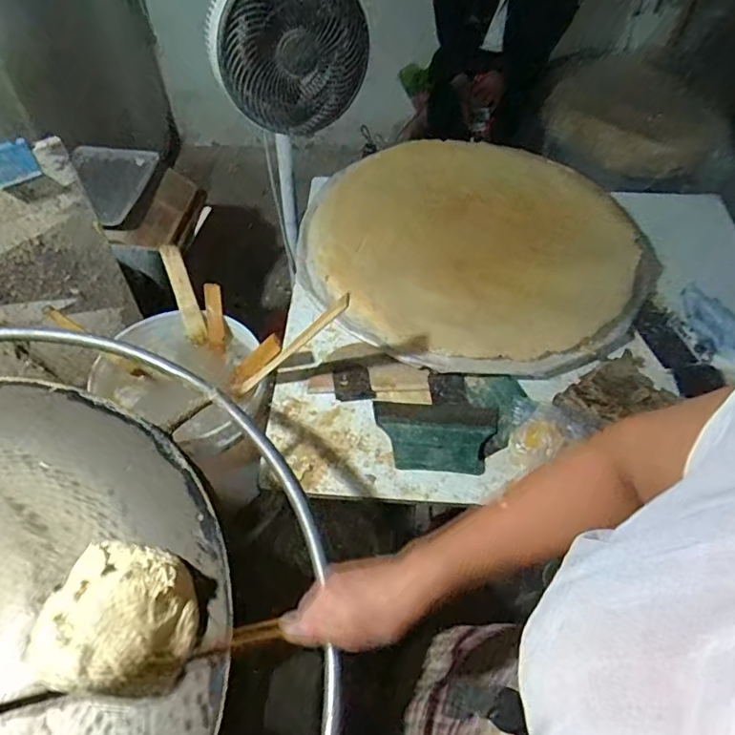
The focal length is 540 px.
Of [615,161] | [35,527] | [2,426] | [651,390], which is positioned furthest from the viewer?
[615,161]

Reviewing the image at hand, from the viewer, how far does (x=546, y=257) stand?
1032 mm

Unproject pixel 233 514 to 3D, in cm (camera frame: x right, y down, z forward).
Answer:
(-27.0, 29.5, 109.5)

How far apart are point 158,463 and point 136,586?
0.16m

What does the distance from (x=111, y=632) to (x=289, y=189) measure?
1.14 metres

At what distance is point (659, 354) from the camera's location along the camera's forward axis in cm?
98.1

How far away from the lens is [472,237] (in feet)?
3.47

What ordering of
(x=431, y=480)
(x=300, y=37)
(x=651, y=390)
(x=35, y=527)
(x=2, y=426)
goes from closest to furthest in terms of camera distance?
(x=35, y=527), (x=2, y=426), (x=431, y=480), (x=651, y=390), (x=300, y=37)

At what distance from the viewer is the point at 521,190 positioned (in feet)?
3.81

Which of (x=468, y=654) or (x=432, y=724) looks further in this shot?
(x=468, y=654)

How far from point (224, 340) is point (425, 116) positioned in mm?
1533

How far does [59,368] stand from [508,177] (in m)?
0.99

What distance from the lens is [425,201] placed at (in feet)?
3.73

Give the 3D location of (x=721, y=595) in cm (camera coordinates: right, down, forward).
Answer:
(15.5, 10.0, 23.9)

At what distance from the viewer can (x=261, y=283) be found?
174.6cm

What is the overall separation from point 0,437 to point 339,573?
0.42 metres

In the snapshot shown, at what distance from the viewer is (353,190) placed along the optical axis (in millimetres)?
1169

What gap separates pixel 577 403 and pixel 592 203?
0.53m

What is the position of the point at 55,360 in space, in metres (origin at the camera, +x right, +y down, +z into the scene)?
(-0.590, -0.014, 1.030)

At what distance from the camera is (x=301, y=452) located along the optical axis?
2.743 feet

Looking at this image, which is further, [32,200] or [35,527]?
[32,200]

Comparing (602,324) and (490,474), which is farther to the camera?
(602,324)

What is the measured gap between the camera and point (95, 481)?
593mm
